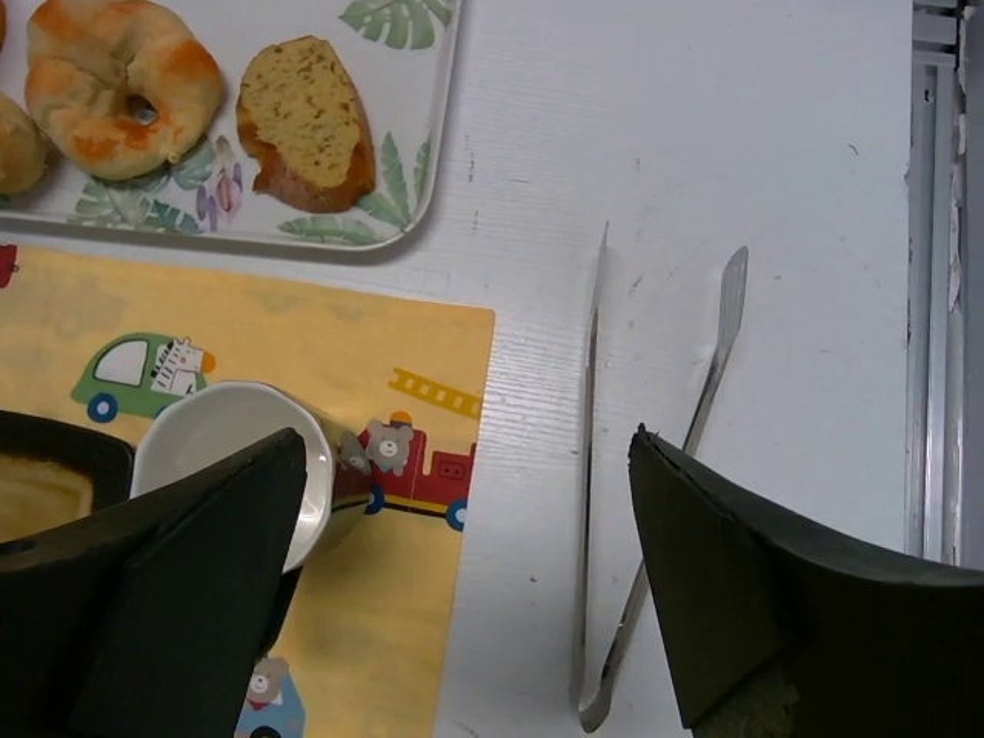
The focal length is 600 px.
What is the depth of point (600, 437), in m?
0.35
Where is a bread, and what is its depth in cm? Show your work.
Position in the image: (302, 123)
Edges: (279, 43), (325, 211)
Apparent size = sqrt((325 - 279)**2 + (211 - 43)**2) = 174 px
Physical size ~ 10.7 cm
Depth = focal length * physical size / apparent size = 600 * 10.7 / 174 = 36.9 cm
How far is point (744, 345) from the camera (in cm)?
36.1
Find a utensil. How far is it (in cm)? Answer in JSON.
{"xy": [592, 714], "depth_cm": 32.6}
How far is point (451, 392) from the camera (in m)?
0.36
